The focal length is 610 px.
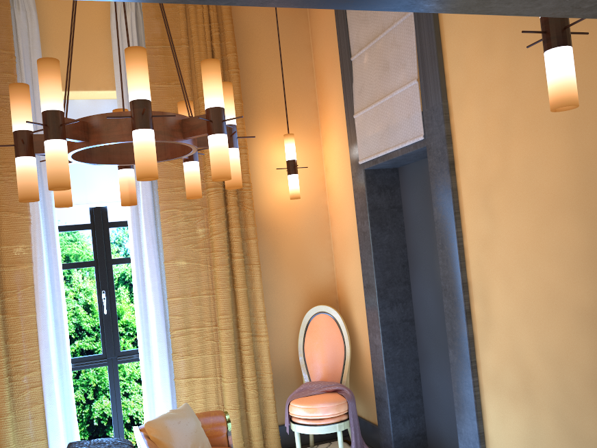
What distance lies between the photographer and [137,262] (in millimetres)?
4599

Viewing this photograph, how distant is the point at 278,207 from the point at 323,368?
137 centimetres

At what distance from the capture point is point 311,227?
5.21m

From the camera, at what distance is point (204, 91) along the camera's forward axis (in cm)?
268

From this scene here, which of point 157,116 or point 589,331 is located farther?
point 589,331

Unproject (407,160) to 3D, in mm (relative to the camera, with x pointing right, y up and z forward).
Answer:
(762, 442, 4273)

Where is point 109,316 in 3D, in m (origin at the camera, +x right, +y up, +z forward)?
(-1.52, -0.74, 4.81)

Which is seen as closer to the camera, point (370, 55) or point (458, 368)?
point (458, 368)

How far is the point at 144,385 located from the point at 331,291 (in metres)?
1.73

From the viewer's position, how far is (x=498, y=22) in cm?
310

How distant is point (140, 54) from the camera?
243cm

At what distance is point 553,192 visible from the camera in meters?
2.83

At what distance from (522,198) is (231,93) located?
153 centimetres

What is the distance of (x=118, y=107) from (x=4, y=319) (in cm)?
177

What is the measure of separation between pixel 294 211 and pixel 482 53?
2321 millimetres

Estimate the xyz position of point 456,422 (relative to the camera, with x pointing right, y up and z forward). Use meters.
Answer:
(0.95, -1.18, 3.63)

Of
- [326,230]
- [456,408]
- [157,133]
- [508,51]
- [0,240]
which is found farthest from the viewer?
[326,230]

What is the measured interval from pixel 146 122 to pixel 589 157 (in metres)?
1.86

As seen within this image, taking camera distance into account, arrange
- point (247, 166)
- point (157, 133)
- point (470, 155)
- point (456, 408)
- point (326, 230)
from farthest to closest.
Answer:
1. point (326, 230)
2. point (247, 166)
3. point (456, 408)
4. point (470, 155)
5. point (157, 133)

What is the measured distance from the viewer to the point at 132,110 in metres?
2.42

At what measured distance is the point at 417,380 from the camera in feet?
14.9

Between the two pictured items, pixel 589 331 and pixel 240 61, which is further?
pixel 240 61

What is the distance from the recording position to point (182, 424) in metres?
3.68
